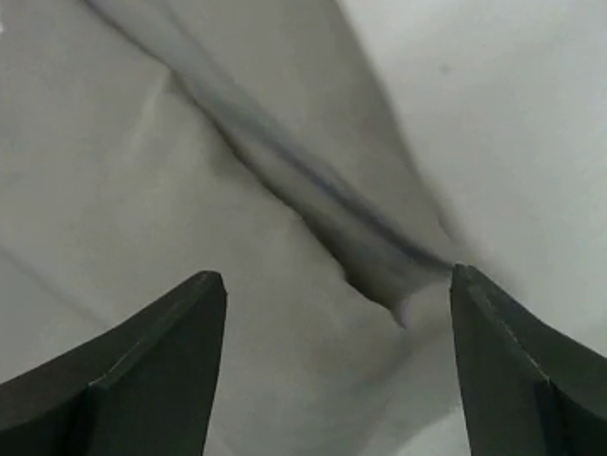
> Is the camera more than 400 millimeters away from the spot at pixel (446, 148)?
No
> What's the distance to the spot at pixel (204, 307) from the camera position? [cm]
13.3 centimeters
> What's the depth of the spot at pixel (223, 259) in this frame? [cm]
31.7 centimeters
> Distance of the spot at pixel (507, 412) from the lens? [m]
0.092 meters
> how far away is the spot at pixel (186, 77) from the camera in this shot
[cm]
34.1 centimeters
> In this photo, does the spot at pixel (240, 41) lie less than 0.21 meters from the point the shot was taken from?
No
